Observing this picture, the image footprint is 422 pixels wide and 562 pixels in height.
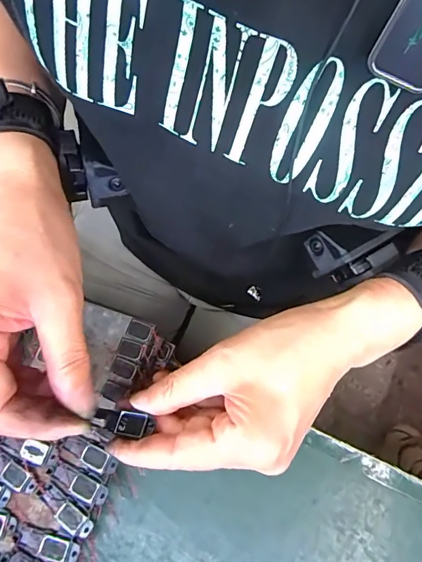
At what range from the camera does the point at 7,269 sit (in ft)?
0.634

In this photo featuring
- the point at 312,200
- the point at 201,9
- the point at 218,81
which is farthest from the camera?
the point at 312,200

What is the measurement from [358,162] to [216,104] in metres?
0.071

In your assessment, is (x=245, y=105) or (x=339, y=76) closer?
(x=339, y=76)

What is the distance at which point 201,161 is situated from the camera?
218mm

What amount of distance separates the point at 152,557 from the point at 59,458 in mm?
87

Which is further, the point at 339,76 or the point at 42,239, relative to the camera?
the point at 42,239

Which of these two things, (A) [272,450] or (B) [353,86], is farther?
(A) [272,450]

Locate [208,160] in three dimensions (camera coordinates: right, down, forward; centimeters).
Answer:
(-0.1, -6.3, 21.6)

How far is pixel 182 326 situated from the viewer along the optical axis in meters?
0.482

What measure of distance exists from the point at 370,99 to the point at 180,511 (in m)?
0.261

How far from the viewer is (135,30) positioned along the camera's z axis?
17.8 centimetres

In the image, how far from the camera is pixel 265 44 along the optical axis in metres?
0.166

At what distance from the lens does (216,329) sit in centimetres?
45.0

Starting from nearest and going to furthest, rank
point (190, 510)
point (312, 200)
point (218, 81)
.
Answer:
1. point (218, 81)
2. point (312, 200)
3. point (190, 510)

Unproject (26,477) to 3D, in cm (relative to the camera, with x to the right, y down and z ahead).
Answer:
(-11.4, 12.2, 25.4)

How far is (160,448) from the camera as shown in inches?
8.18

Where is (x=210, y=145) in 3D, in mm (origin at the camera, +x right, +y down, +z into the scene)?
(0, -70, 210)

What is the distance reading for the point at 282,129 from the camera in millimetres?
191

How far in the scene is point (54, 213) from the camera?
21.3 centimetres

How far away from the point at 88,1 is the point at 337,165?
0.425 feet

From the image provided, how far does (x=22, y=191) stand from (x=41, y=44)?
0.071m

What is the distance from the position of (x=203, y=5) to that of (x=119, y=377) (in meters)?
0.212
